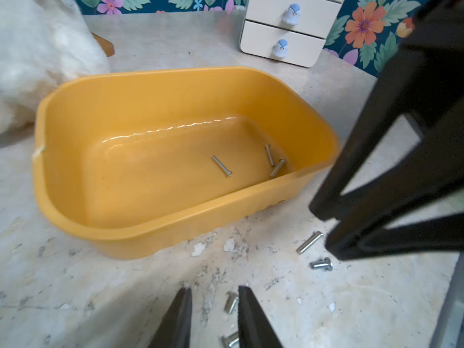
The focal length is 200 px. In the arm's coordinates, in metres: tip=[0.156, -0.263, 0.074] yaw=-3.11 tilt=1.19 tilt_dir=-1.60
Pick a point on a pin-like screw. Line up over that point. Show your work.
Pin-like screw: at (232, 296)
Where the gripper would land: (203, 321)
Gap right in the picture ~ 0.022 m
Gap up in the picture ~ 0.015 m
Picture right, in the arm's axes = (cos(yaw), sin(yaw)) = (cos(-3.11), sin(-3.11)) = (-1.000, -0.032)
Picture up, in the arm's axes = (-sin(yaw), cos(yaw)) = (0.032, -1.000)
Move = gap right * picture right + gap up * picture up = 0.022 * (-1.000, -0.032) + 0.015 * (0.032, -1.000) = (-0.022, -0.016) m
Target = tip + move = (0.156, -0.263) + (-0.022, -0.016) = (0.134, -0.279) m
Length of the move = sqrt((-0.022)**2 + (-0.016)**2) = 0.027 m
Lined up to begin with (within 0.02 m)? 0.027 >= 0.02, so no
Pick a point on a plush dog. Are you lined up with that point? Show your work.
Plush dog: at (13, 48)
Where the gripper would land: (203, 321)
Gap right in the picture ~ -0.146 m
Gap up in the picture ~ 0.127 m
Picture right, in the arm's axes = (cos(yaw), sin(yaw)) = (cos(-3.11), sin(-3.11)) = (-1.000, -0.032)
Picture up, in the arm's axes = (-sin(yaw), cos(yaw)) = (0.032, -1.000)
Move = gap right * picture right + gap up * picture up = -0.146 * (-1.000, -0.032) + 0.127 * (0.032, -1.000) = (0.150, -0.122) m
Target = tip + move = (0.156, -0.263) + (0.150, -0.122) = (0.306, -0.385) m
Length of the move = sqrt(0.150**2 + (-0.122)**2) = 0.193 m
Lined up (within 0.02 m)? 0.193 >= 0.02, so no
